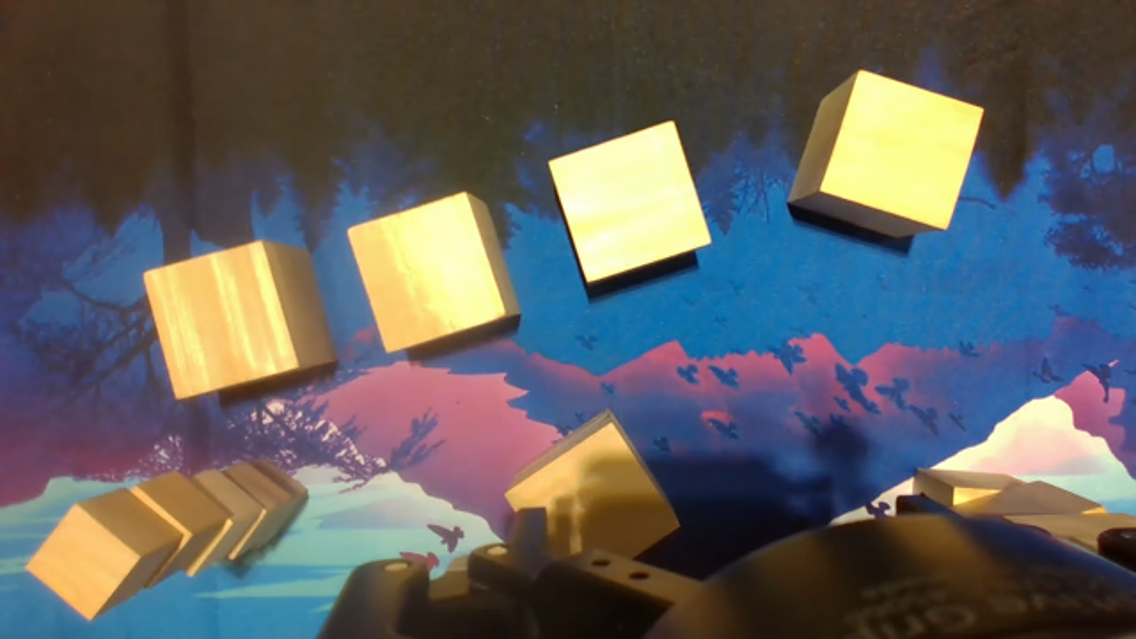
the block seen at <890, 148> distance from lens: 14 in
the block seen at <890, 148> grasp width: 3 in
